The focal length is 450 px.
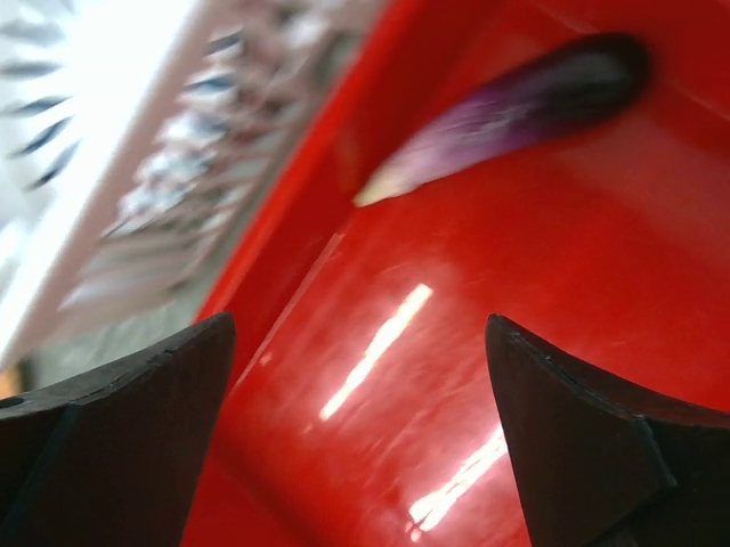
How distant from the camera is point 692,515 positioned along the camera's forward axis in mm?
56

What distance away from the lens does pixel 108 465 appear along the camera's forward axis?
0.263 feet

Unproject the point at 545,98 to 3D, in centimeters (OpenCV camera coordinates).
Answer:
(8.6, -8.6, 22.3)

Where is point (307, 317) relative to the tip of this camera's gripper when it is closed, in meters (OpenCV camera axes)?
(-0.043, 0.015, 0.174)

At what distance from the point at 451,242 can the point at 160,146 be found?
6.72 inches

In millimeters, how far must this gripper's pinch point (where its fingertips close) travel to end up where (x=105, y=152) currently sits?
116

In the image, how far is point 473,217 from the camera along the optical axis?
0.28 metres

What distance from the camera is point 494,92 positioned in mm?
231

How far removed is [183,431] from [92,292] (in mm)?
179

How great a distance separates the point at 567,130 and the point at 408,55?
92 millimetres

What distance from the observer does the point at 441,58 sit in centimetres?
25.5

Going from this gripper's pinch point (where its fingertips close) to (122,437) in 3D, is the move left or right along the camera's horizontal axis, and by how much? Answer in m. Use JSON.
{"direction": "left", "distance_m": 0.042}

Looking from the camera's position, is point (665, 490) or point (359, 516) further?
point (359, 516)

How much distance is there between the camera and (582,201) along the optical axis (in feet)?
0.83

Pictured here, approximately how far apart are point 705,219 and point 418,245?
157mm

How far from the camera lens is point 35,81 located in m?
0.31

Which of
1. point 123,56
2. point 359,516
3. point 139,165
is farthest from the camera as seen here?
point 359,516

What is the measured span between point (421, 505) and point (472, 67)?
288mm

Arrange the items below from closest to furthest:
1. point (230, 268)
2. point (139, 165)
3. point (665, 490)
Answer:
point (665, 490) < point (139, 165) < point (230, 268)

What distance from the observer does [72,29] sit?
29.4cm

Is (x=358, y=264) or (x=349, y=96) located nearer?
(x=349, y=96)

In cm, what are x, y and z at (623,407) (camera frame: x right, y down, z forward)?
(4.2, 2.3, 7.5)

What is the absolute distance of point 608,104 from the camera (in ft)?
0.73

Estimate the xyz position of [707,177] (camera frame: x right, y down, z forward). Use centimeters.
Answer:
(17.5, -4.9, 23.2)

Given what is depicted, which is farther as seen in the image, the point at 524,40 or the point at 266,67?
the point at 524,40

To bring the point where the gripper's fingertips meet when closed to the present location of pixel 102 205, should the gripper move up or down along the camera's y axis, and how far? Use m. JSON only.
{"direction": "up", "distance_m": 0.046}

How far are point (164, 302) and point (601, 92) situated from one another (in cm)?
33.5
